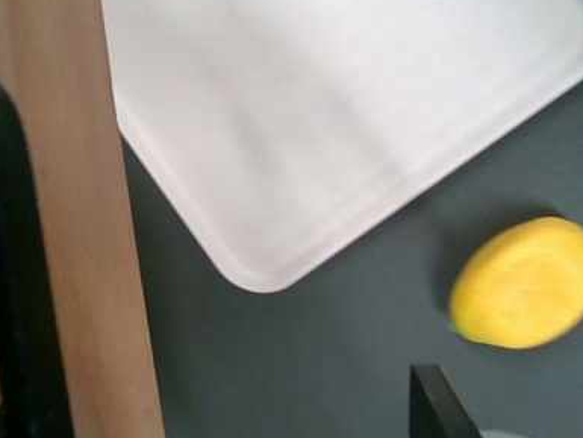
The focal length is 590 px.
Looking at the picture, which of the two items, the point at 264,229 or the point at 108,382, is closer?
the point at 108,382

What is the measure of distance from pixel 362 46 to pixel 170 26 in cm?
12.6

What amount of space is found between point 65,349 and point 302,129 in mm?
220

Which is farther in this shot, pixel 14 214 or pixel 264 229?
pixel 264 229

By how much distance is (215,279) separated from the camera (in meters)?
0.396

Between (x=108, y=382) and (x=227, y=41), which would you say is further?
(x=227, y=41)

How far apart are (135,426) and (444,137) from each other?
228 millimetres

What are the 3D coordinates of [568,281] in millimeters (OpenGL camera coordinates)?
(141, -31, -304)

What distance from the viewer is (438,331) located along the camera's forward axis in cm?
36.5

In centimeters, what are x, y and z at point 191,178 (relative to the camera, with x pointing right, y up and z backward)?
(-6.6, 2.7, -38.3)

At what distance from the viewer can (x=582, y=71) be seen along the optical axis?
0.314 meters

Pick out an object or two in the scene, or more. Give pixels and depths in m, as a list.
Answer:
- yellow fruit (529, 282): 0.307 m
- handle (5, 265): 0.104 m

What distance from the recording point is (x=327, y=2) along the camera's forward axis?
1.114ft

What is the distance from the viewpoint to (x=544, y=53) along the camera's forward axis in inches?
12.46

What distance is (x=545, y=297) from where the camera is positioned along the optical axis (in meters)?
0.306

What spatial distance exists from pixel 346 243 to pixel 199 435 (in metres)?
0.181

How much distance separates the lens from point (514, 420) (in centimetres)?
36.4

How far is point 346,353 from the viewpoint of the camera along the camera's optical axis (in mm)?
383
